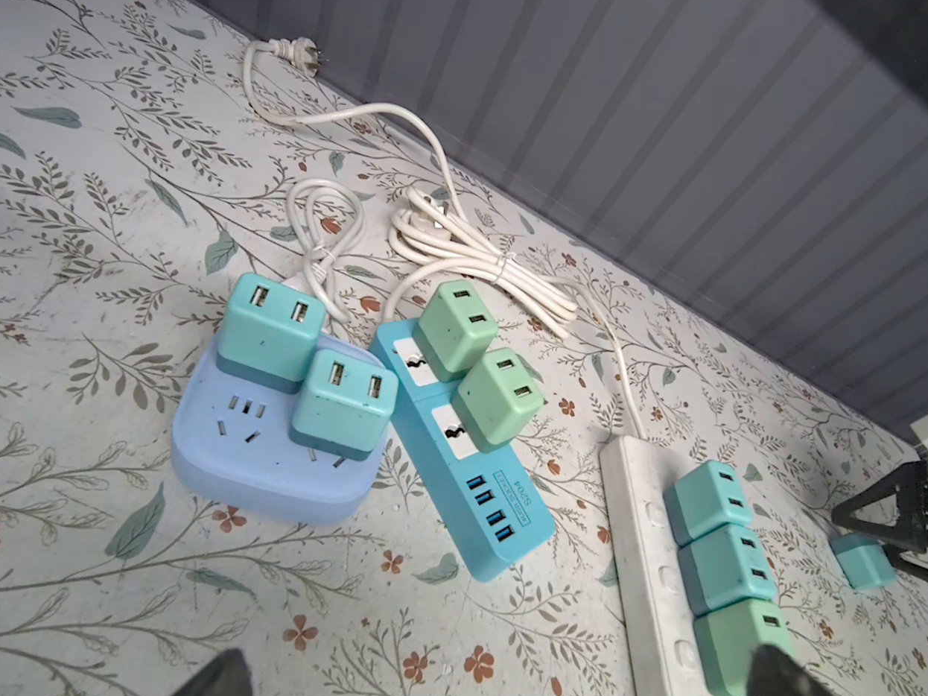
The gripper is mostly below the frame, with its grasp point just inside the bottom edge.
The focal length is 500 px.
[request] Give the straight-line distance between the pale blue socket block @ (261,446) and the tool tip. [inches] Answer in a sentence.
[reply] Measured from the fingertips, the pale blue socket block @ (261,446) is 7.3 inches away.
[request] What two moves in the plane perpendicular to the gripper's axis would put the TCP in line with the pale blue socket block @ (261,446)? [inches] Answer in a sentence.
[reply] The in-plane displacement from the gripper axis to the pale blue socket block @ (261,446) amounts to 4.4 inches left and 1.7 inches down.
